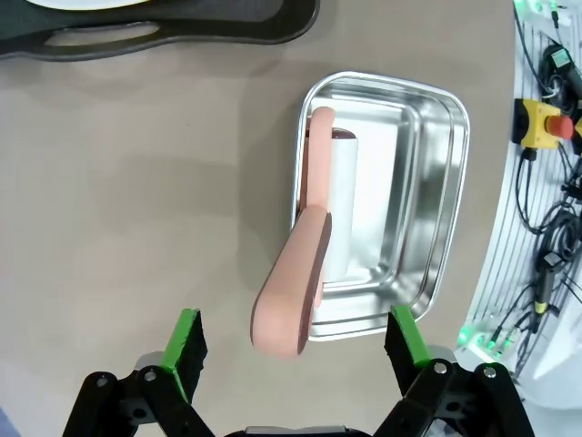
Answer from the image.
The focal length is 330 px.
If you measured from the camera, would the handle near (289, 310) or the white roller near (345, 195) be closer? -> handle
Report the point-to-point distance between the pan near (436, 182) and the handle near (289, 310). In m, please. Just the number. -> 0.19
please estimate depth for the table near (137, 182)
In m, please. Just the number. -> 0.22
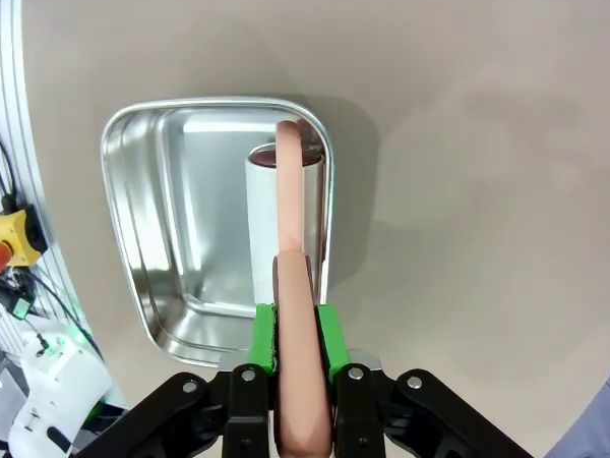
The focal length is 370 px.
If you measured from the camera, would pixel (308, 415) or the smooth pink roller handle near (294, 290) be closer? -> pixel (308, 415)
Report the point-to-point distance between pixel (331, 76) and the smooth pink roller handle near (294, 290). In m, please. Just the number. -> 0.13
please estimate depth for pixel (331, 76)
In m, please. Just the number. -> 0.21
